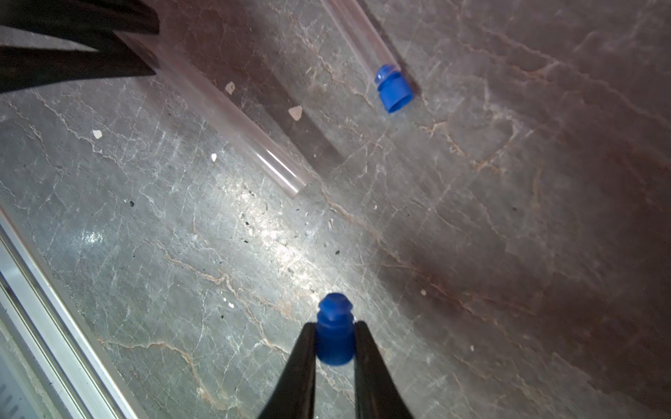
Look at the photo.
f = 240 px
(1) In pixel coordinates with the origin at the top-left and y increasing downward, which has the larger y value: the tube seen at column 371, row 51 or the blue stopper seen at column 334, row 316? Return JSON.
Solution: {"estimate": "the blue stopper"}
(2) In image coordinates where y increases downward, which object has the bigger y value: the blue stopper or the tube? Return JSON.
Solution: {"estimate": "the blue stopper"}
